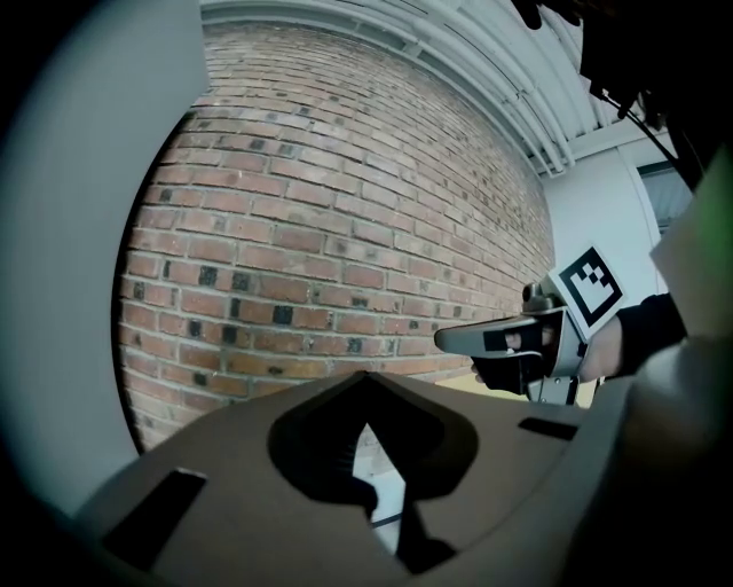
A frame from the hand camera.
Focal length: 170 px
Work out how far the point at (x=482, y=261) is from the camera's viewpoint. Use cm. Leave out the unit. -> 62.8
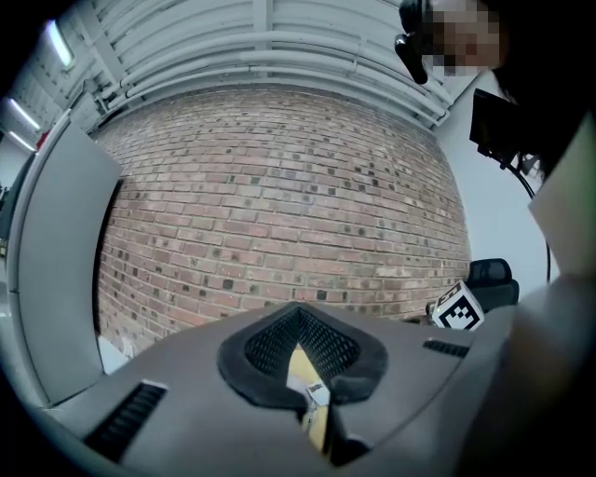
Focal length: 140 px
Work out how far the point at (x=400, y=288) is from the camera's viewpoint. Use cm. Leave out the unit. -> 58.0
